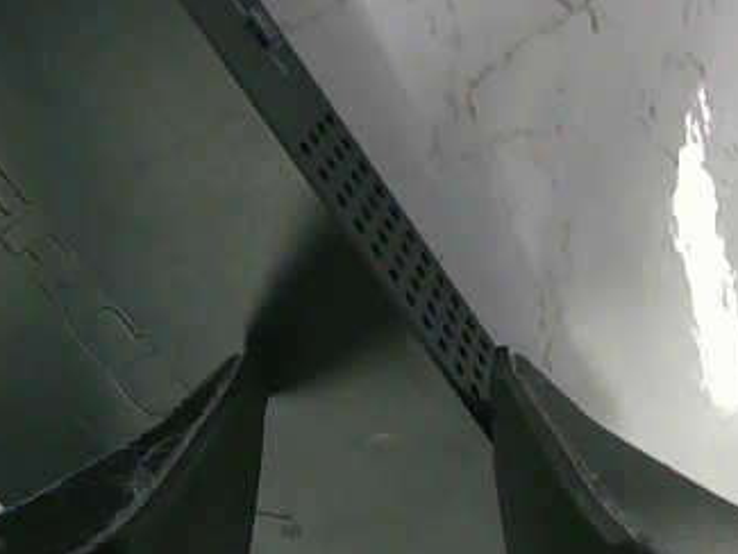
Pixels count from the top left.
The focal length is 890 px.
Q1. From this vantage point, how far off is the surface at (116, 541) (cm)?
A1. Approximately 7.6 cm.

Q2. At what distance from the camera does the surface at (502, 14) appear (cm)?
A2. Approximately 14.1 cm.

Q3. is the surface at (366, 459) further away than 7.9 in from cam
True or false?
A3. False.

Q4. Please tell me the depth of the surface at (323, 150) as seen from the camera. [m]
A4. Approximately 0.144 m.

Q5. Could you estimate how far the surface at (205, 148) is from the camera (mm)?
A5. Approximately 136 mm.

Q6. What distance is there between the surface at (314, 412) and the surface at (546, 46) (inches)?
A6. Approximately 2.9 in.

